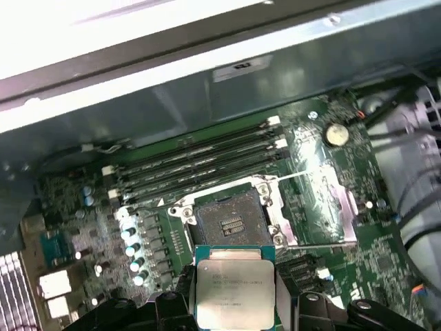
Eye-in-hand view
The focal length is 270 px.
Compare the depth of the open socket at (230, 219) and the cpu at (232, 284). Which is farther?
The open socket

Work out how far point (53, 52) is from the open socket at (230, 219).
241mm

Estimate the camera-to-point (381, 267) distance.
244mm

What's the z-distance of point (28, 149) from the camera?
162mm

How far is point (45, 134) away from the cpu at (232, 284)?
131mm

